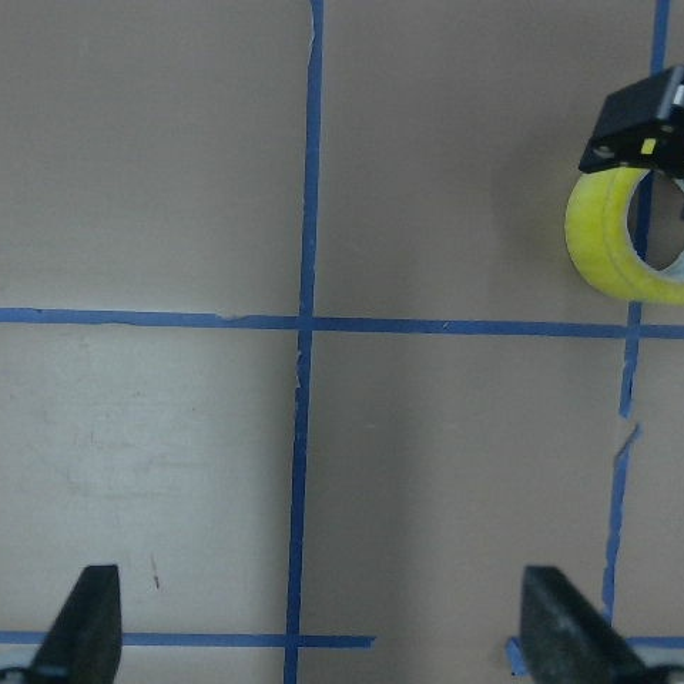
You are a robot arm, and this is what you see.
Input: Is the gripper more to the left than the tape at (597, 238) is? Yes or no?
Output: Yes.
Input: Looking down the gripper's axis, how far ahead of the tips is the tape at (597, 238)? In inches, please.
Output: About 11.4 in.
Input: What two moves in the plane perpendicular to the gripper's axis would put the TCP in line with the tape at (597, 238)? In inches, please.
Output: Right by 8.1 in, up by 3.8 in.
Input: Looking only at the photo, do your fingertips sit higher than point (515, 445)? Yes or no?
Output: No.
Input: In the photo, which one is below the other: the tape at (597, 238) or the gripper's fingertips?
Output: The gripper's fingertips.
